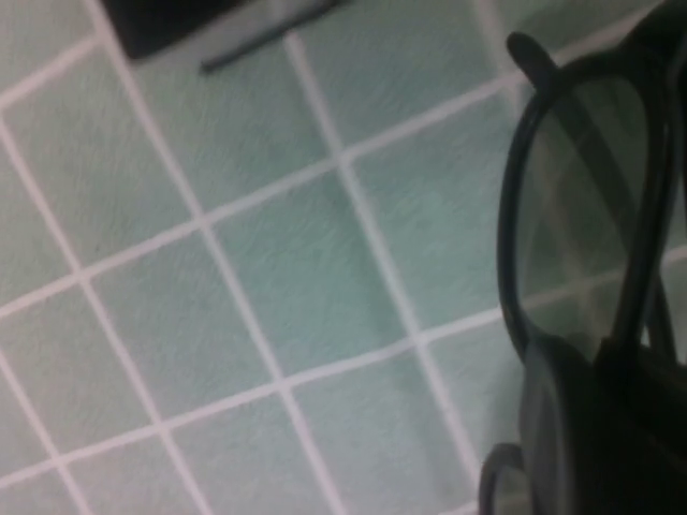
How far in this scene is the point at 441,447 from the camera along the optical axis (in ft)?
0.58

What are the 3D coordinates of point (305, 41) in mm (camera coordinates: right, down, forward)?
(-8, -54, 152)

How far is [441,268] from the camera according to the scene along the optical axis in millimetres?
163

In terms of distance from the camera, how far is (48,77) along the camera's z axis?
16.8 cm

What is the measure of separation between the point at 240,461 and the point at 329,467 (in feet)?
0.09

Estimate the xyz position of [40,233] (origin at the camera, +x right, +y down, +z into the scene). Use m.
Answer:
(-0.083, -0.011, 0.181)

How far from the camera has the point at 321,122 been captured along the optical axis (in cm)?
15.7

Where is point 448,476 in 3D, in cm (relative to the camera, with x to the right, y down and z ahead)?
(2.9, 5.6, 17.7)

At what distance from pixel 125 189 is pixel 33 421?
0.08m

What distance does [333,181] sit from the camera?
0.16 meters

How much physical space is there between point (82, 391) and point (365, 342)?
8.7cm

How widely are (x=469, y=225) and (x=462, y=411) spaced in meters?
0.05

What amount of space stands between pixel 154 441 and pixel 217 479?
2.2 centimetres

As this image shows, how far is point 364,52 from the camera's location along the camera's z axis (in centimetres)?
15.0

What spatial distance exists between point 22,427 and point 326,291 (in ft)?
0.36

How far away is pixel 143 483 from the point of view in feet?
0.65

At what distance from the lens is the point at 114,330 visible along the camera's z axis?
7.30 inches

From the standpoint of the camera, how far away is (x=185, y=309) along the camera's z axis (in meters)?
0.18
